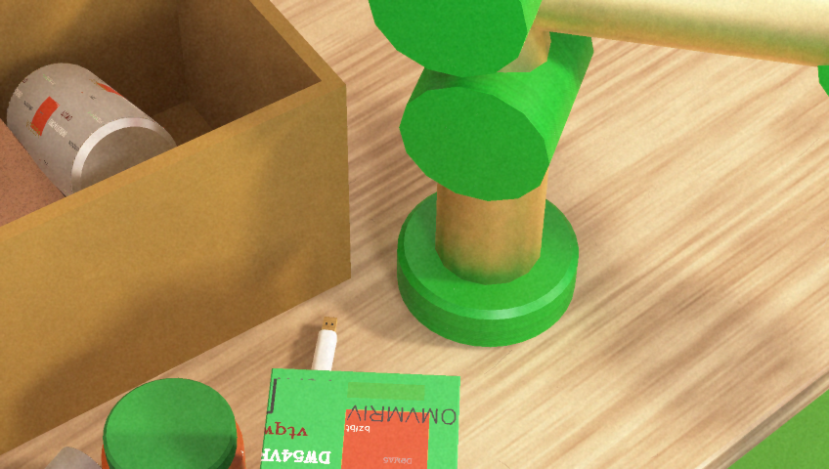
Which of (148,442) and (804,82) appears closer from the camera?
(148,442)

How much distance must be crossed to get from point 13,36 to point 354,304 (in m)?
0.26

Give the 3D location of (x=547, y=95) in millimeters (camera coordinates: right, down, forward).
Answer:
(71, -74, 955)

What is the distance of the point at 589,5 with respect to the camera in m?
0.92

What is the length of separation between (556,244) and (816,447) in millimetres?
909

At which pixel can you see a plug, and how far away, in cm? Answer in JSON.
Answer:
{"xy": [326, 345], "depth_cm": 107.0}

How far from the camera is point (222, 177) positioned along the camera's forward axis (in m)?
0.98

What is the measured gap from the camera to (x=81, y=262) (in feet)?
3.15

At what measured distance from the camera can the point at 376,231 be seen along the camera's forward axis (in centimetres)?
114.6

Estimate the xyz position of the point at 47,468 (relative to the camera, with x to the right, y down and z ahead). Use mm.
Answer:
(-204, 130, 993)

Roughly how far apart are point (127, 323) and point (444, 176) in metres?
0.20

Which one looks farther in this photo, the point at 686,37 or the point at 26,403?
the point at 26,403

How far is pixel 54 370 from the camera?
101.0 centimetres

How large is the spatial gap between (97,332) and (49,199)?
89 millimetres

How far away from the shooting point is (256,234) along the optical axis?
103.5cm

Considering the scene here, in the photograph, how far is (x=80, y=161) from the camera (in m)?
1.00

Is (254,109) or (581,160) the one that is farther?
(581,160)

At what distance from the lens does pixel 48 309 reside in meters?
0.97
